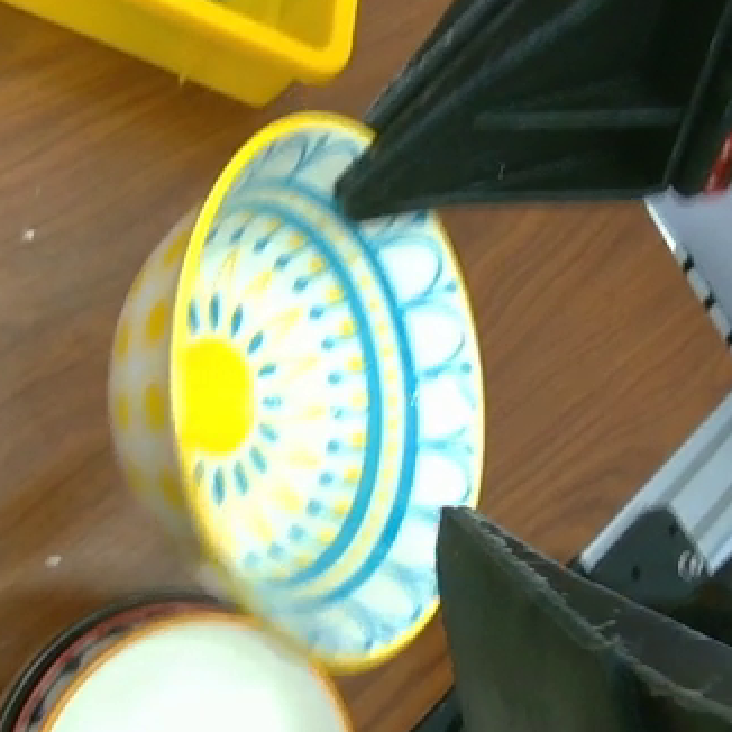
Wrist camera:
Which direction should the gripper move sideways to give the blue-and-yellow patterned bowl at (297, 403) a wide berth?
Left
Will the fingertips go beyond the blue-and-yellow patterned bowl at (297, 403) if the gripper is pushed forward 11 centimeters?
Yep
